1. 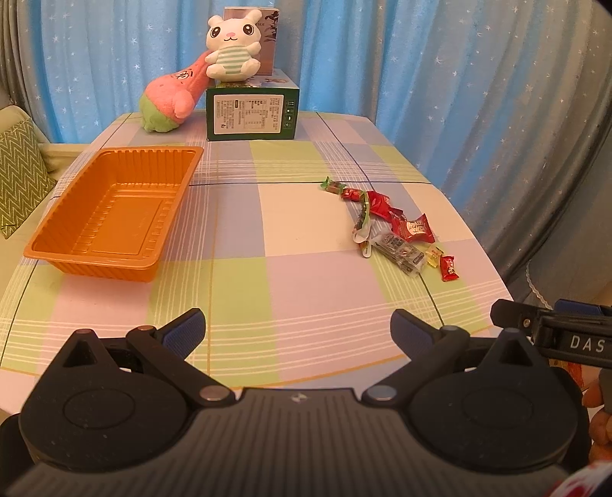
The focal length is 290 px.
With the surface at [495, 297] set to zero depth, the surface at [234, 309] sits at -5.1cm.
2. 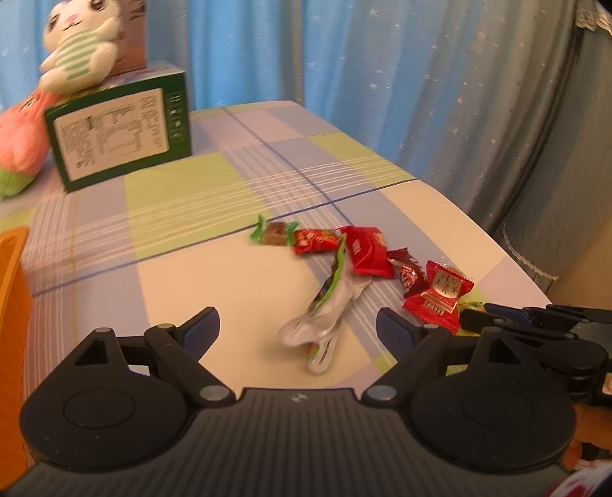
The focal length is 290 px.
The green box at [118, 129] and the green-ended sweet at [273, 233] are 25.8cm apart.
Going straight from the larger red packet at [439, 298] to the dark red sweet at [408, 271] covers 4.4cm.
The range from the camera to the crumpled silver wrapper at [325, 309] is 20.4cm.
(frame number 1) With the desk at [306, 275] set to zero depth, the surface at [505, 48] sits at 24.2cm.
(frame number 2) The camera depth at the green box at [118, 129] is 30.2cm.
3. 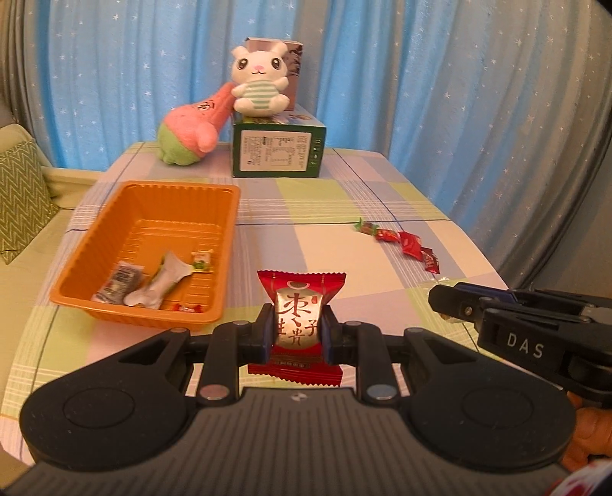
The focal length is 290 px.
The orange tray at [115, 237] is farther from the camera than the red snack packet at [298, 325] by 24.4cm.
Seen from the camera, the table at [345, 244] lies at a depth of 49.5cm.
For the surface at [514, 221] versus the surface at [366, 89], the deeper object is the surface at [514, 221].
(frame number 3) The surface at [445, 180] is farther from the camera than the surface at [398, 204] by 35.5cm.
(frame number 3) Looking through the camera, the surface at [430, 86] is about 81.1cm away.
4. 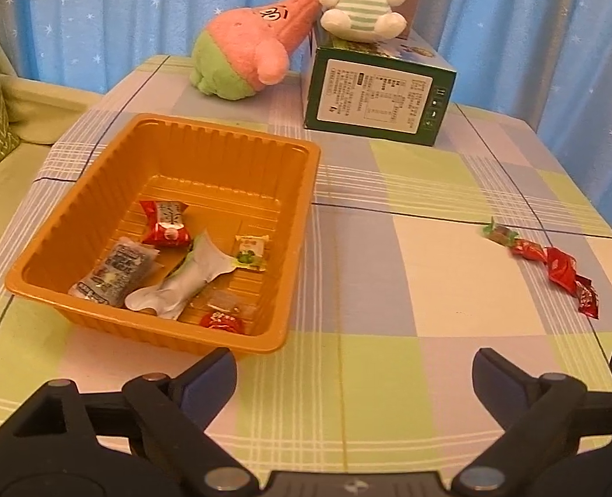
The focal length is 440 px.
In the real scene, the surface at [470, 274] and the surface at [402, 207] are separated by 12.2cm, point to point.
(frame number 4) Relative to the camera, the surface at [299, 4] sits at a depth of 63.4cm.
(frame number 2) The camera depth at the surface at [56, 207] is 28.3cm.
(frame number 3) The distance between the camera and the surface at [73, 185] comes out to 92.0cm.
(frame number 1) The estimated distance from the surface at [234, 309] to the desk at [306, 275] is 10.5cm.
